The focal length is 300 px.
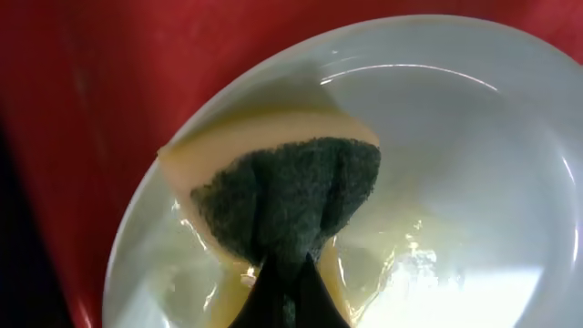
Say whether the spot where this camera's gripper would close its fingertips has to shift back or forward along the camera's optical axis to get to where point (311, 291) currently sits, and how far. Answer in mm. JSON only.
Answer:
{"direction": "back", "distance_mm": 27}

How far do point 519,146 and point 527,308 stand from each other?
0.071m

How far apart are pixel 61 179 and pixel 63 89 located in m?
0.027

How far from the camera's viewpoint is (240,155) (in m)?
0.085

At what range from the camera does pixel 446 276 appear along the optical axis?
0.114 meters

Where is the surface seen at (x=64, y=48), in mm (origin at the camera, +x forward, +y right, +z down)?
(84, -65, -33)

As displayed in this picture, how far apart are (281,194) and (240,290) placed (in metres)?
0.040

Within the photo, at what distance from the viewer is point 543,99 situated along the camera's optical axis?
0.099 meters

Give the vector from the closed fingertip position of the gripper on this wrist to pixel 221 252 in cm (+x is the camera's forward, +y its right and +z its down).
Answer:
(0.0, -2.2, -0.5)

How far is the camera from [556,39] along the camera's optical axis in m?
0.104

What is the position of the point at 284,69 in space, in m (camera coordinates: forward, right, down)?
(0.087, -0.002, -0.028)

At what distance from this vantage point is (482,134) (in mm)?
101

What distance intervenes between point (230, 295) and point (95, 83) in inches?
3.13

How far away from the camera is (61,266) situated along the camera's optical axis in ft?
0.305

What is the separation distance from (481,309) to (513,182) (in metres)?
0.054

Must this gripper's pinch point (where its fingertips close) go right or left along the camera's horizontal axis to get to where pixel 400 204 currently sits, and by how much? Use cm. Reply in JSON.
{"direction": "right", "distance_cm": 3.9}

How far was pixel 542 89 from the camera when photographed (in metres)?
0.098

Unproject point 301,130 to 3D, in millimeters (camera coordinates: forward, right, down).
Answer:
(87, 2, -10)

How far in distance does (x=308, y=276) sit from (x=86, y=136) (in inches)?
3.08

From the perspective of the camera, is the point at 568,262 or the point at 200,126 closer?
the point at 200,126

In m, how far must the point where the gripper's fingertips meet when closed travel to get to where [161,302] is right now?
0.043

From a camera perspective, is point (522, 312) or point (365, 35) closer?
point (365, 35)

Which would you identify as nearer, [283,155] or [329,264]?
[283,155]

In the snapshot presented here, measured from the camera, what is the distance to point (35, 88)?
8.3 centimetres

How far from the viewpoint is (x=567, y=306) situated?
0.411 feet
